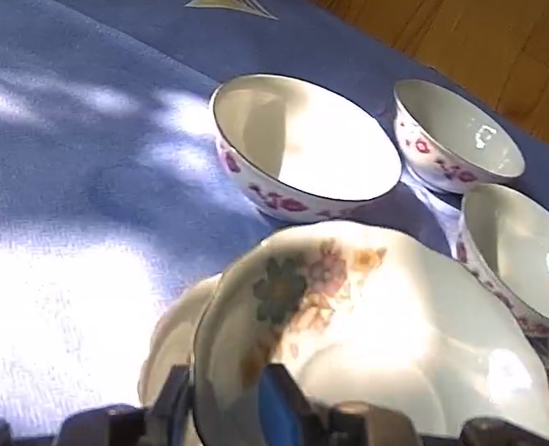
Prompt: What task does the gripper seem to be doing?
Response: It seems to be handling or arranging dishes on a table.

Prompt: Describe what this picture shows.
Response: A gripper's fingers are at the bottom edge, near white floral bowls and dishes on a sunlit blue tablecloth.

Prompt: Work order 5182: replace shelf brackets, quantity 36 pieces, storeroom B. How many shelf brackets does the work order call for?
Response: 36 pieces

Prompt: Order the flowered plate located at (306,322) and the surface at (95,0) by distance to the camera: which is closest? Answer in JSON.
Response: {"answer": "flowered plate located at (306,322)"}

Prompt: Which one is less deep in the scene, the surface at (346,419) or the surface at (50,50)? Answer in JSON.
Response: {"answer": "surface at (346,419)"}

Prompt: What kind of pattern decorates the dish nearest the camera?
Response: A multicoloured floral pattern

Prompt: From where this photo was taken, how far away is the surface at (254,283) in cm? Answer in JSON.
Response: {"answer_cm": 17.4}

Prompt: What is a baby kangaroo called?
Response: A joey

